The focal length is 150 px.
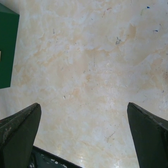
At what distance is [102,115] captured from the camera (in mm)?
287

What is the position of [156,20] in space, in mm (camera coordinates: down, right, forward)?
(-87, 99, 201)

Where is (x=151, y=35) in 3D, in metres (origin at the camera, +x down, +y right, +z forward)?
(-0.068, 0.095, 0.209)

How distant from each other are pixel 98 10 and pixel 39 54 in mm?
186

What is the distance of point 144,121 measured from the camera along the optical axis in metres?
0.103

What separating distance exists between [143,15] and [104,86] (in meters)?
0.127

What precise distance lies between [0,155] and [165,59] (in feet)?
0.691

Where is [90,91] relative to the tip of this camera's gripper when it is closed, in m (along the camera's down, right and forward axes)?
(-0.008, 0.013, 0.145)

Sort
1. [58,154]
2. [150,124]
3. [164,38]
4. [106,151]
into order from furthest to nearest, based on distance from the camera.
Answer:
[58,154] → [106,151] → [164,38] → [150,124]

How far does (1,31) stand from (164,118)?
1.345 feet

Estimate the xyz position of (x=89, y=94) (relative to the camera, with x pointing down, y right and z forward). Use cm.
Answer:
(2.0, 1.0, 29.7)

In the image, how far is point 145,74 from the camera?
8.79 inches

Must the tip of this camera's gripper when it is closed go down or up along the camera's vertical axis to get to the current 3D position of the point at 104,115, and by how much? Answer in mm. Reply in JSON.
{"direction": "down", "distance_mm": 39}

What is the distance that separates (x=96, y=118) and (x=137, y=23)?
0.599 feet

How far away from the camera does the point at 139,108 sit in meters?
0.122

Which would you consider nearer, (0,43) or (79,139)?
(79,139)

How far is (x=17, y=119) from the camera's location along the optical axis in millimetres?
100

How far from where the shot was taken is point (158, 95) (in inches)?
8.53

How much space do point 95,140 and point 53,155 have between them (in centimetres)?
16.9

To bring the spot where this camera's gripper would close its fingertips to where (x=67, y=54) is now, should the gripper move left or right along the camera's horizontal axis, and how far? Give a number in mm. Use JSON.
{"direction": "left", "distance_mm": 33}

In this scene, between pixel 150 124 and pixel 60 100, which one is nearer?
pixel 150 124

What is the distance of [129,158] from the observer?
26.5cm

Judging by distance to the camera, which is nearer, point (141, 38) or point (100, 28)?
point (141, 38)

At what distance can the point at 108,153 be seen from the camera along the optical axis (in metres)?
0.292

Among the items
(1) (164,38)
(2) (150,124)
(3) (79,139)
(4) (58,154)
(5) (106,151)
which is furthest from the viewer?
(4) (58,154)

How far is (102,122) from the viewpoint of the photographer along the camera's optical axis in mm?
289

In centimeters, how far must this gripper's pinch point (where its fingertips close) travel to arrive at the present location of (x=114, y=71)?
12.5
